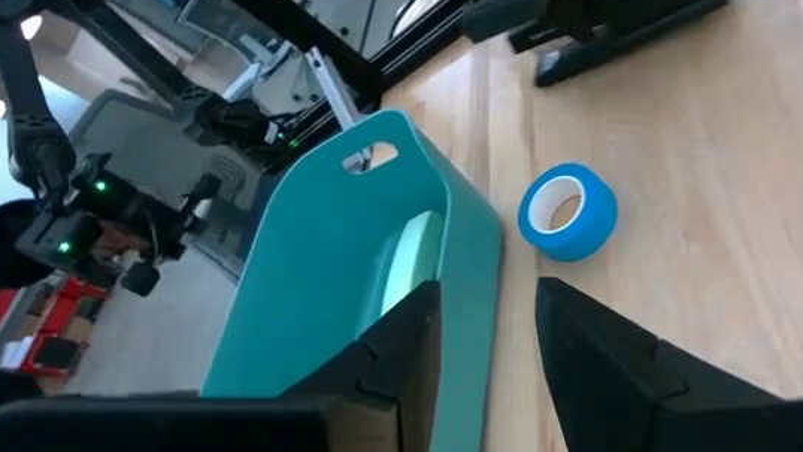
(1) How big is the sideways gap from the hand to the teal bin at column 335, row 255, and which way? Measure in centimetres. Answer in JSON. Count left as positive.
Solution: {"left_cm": 11.0}
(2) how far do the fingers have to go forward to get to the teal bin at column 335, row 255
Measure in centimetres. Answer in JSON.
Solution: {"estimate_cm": 31.1}
